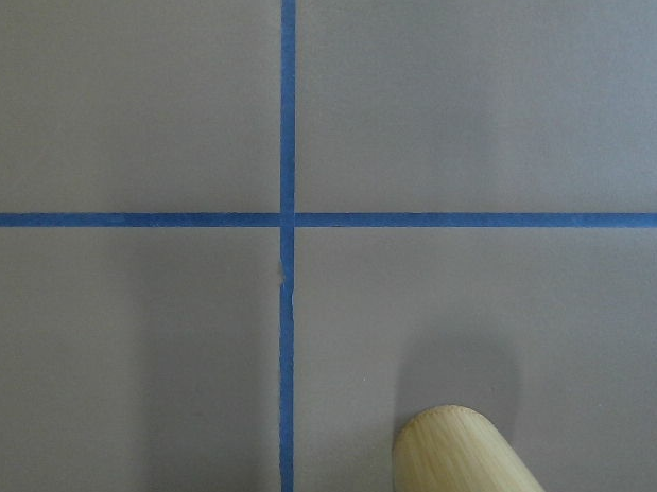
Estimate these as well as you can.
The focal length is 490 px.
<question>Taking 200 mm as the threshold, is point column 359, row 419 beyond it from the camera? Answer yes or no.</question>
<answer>yes</answer>
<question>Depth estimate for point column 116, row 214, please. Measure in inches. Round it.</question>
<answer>14 in</answer>
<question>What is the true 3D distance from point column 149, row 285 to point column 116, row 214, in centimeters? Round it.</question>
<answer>6 cm</answer>
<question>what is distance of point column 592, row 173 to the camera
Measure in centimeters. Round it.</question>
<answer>34 cm</answer>
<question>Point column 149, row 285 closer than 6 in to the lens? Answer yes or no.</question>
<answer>no</answer>
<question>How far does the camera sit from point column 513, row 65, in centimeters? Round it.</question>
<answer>34 cm</answer>
